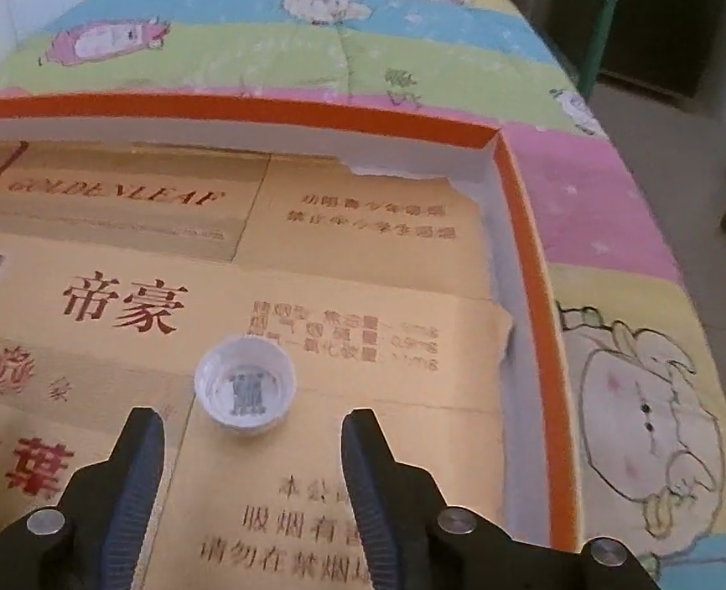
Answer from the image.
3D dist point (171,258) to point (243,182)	2.4 inches
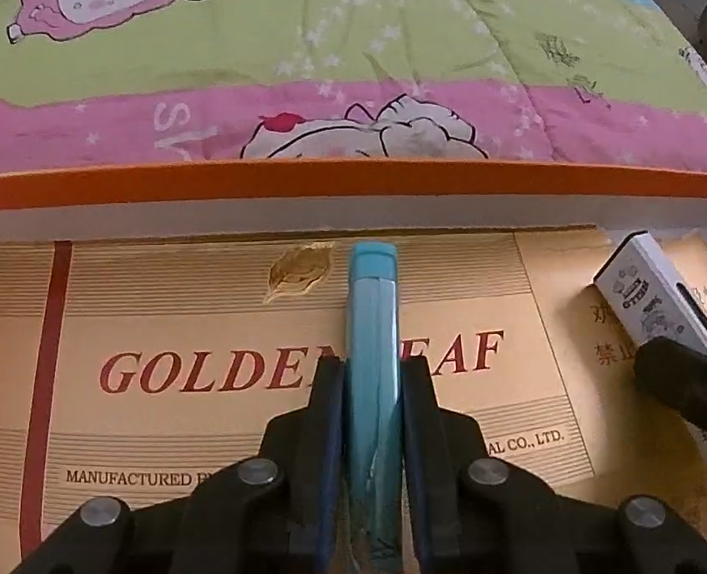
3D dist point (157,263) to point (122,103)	3.1 inches
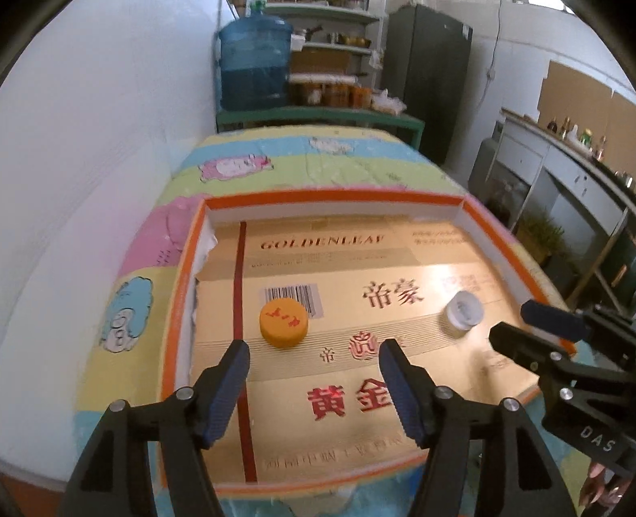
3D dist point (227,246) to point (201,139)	19.6 inches
